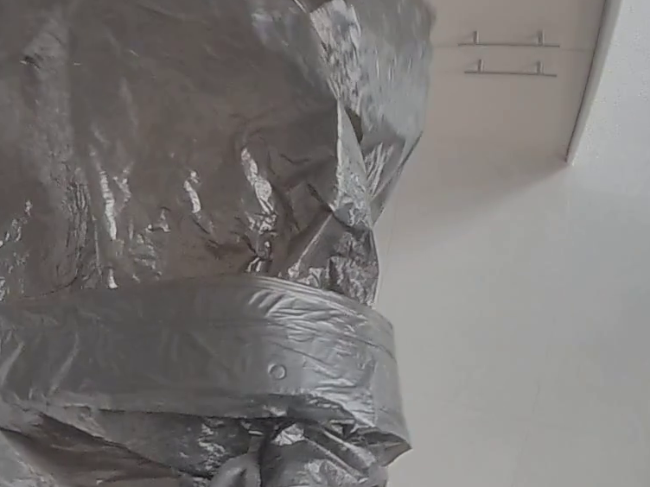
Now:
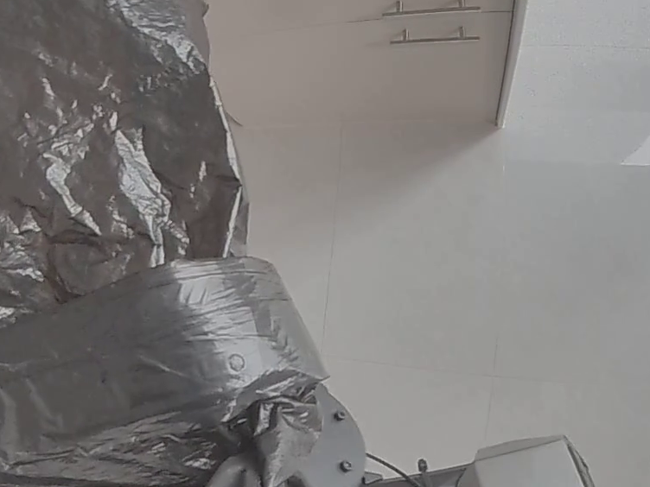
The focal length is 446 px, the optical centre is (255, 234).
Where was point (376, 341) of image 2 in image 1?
[417, 370]
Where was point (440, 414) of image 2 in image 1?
[472, 452]
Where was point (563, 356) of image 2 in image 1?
[604, 410]
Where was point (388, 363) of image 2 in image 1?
[427, 394]
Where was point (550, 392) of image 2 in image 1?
[586, 445]
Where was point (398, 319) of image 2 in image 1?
[443, 351]
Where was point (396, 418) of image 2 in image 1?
[427, 450]
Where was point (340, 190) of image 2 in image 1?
[399, 212]
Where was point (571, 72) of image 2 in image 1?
[649, 114]
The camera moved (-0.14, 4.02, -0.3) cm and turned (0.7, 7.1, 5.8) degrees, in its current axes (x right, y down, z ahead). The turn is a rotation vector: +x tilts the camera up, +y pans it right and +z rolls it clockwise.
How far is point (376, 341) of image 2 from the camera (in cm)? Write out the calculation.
In image 1: (417, 370)
Lens distortion: too large to triangulate
Depth ≈ 97.0 cm
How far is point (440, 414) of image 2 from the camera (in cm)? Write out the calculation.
In image 1: (472, 452)
Lens distortion: too large to triangulate
Depth ≈ 88.0 cm
